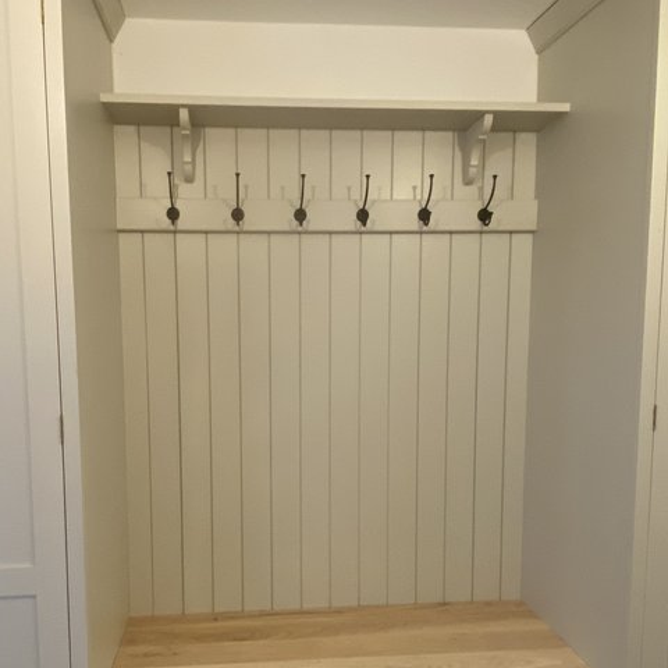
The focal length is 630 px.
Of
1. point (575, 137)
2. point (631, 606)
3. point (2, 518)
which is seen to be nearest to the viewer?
point (2, 518)

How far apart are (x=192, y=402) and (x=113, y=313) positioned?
402 millimetres

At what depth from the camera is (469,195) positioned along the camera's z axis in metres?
2.19

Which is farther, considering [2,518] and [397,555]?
[397,555]

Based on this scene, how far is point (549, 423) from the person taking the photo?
2096 millimetres

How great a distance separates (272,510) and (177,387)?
0.54 m

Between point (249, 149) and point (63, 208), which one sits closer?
point (63, 208)

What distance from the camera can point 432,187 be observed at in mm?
2165

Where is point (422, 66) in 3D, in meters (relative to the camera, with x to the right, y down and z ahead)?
(0.28, -0.88, 2.20)

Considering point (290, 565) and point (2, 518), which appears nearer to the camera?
point (2, 518)

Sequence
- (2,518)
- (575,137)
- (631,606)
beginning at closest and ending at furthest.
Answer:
(2,518) < (631,606) < (575,137)

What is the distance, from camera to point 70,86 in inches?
57.6

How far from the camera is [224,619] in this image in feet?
6.67

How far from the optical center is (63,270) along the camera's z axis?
1.41 m

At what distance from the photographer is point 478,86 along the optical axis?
2215 mm

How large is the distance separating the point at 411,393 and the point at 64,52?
1433mm

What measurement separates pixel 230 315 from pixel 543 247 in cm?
106

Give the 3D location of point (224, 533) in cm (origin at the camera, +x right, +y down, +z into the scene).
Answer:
(-38, 69, 209)

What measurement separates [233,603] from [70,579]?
2.68 ft

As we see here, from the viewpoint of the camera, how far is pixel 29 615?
141 centimetres

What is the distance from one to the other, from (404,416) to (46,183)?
135 centimetres

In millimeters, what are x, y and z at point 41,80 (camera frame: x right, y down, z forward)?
(-657, -560, 1402)

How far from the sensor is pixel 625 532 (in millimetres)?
1677
